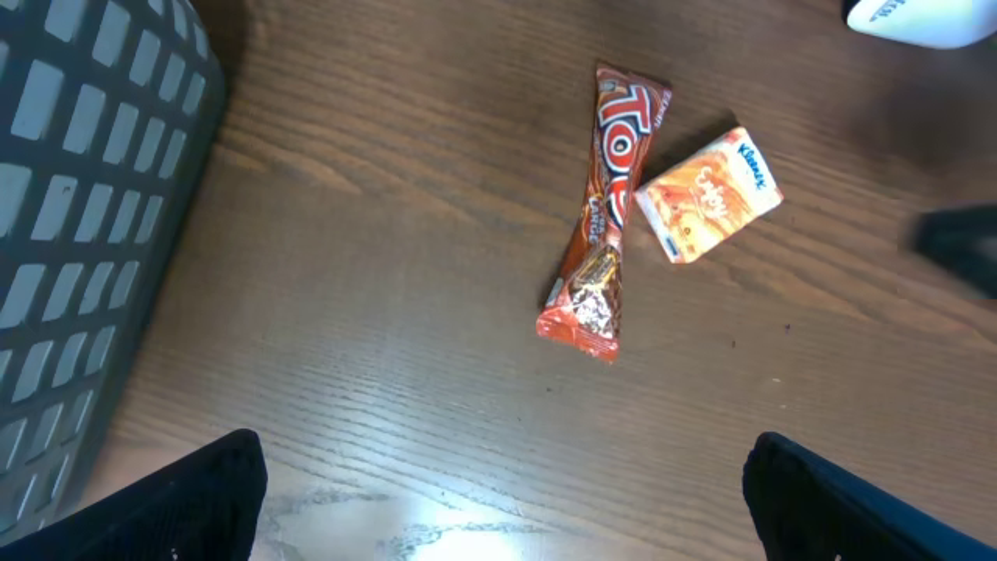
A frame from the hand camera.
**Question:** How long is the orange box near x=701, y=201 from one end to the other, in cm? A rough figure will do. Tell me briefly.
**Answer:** The span of the orange box near x=701, y=201 along its longest direction is 8 cm.

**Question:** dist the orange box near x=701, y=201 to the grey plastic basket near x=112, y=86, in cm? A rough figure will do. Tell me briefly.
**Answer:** The orange box near x=701, y=201 and the grey plastic basket near x=112, y=86 are 29 cm apart.

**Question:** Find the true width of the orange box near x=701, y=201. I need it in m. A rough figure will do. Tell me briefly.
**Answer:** In reality, the orange box near x=701, y=201 is 0.05 m wide.

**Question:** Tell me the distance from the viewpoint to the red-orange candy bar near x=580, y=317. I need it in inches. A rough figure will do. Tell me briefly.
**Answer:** The camera is separated from the red-orange candy bar near x=580, y=317 by 12 in.

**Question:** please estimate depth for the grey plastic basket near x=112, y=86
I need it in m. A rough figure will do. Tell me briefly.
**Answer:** The distance between the lens and the grey plastic basket near x=112, y=86 is 0.20 m.

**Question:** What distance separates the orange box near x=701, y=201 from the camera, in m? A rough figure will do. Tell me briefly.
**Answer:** Measured from the camera, the orange box near x=701, y=201 is 0.30 m away.

